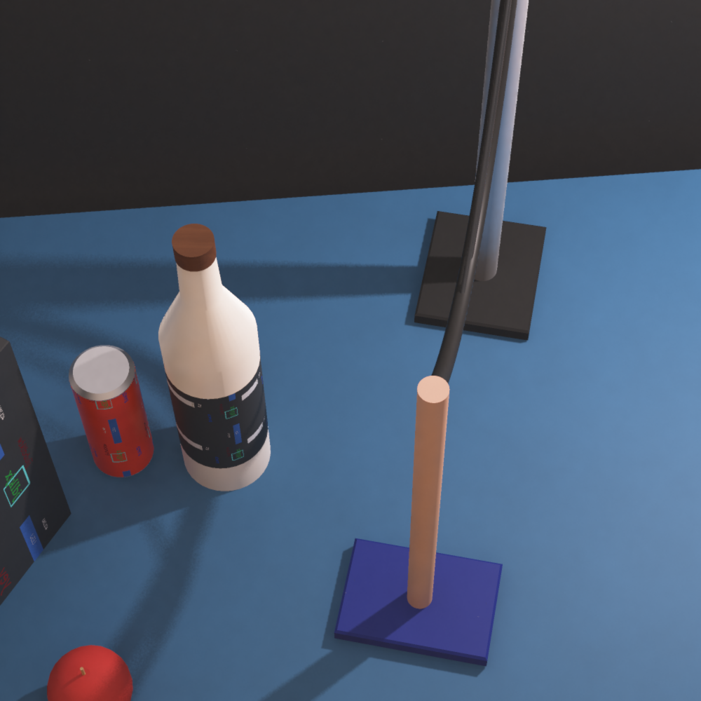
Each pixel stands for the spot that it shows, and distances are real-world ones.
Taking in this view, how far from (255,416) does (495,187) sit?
0.934ft

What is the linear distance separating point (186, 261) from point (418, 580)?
12.36 inches

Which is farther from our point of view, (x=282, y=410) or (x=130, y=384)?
(x=282, y=410)

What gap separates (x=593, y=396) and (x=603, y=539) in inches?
5.56

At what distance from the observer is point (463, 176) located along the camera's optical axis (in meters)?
1.540

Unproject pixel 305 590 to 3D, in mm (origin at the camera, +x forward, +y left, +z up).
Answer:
(1231, 37, -198)

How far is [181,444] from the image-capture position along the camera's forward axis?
4.137 ft

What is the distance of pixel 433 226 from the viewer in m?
1.441

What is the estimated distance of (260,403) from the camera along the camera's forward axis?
3.976 ft

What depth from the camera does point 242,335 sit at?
113.0 cm

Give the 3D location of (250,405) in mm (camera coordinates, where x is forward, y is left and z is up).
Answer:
(1193, 80, -44)

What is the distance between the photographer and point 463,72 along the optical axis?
1414 millimetres

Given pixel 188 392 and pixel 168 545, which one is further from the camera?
pixel 168 545

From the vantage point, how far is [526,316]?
1363 millimetres

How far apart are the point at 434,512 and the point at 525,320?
339 millimetres

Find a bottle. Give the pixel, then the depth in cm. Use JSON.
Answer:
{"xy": [214, 370], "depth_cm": 112.8}

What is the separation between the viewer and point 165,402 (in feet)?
4.375

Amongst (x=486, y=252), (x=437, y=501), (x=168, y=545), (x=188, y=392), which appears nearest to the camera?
(x=437, y=501)
